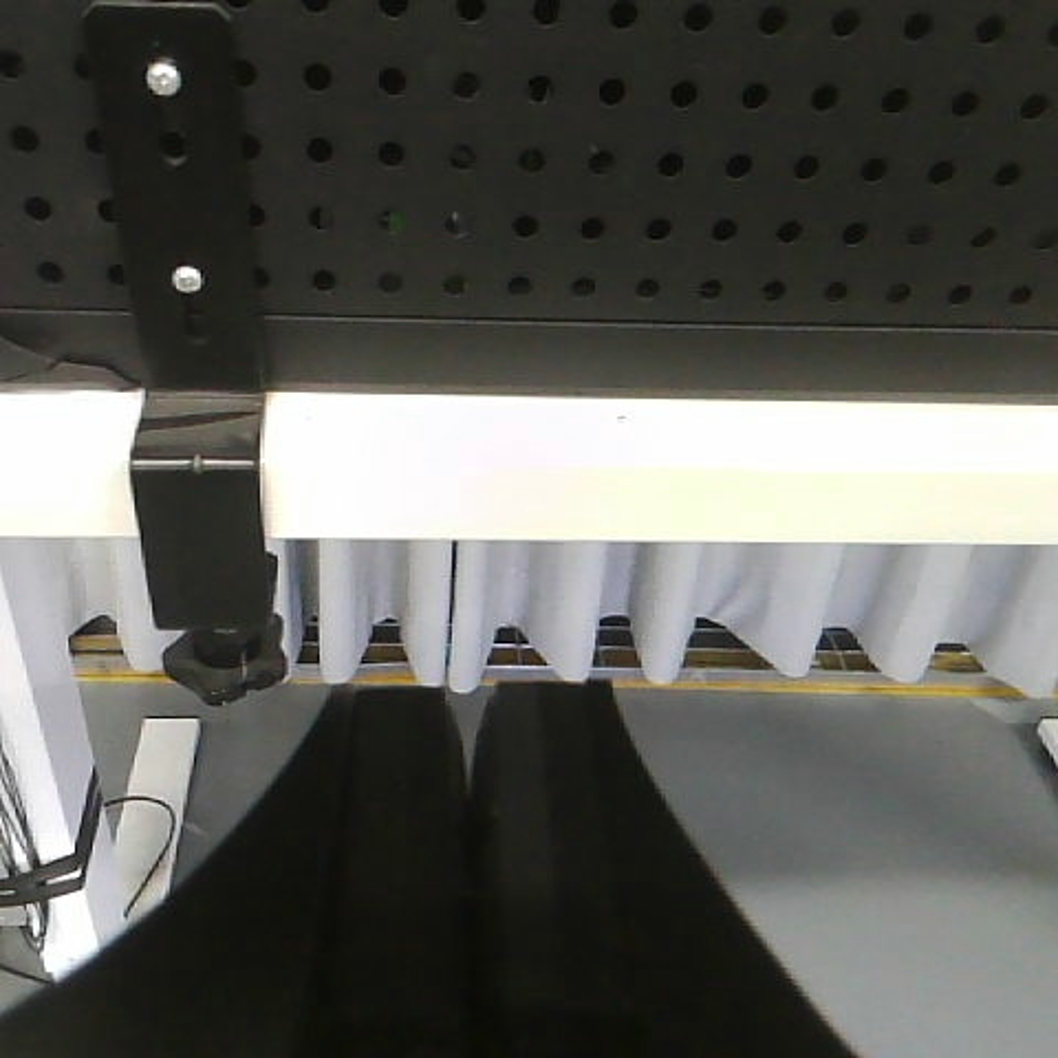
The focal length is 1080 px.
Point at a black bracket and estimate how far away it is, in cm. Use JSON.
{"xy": [164, 56], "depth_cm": 22.4}
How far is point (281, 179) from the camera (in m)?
0.246
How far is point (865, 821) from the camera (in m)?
1.224
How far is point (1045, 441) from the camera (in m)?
0.285
